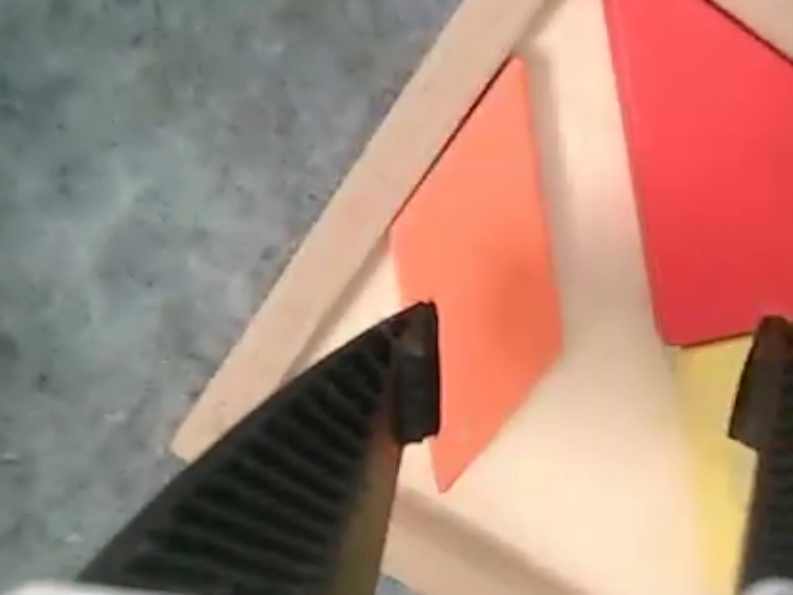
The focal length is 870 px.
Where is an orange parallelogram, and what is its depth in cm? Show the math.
Pixel: (482, 261)
Opposite edges: (397, 286), (551, 264)
Size in the image = sqrt((551 - 397)^2 + (286 - 264)^2) = 156 px
Actual size: about 2.6 cm
Distance from the camera = focal length * actual size / size in the image = 870 * 2.6 / 156 = 14.5 cm
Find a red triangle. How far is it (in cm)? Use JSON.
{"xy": [768, 175], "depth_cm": 14.2}
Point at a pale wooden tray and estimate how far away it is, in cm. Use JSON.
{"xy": [436, 100], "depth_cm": 13.9}
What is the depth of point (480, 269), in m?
0.146
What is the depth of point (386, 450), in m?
0.104
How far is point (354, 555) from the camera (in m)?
0.088
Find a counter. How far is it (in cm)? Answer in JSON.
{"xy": [98, 22], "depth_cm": 14.4}
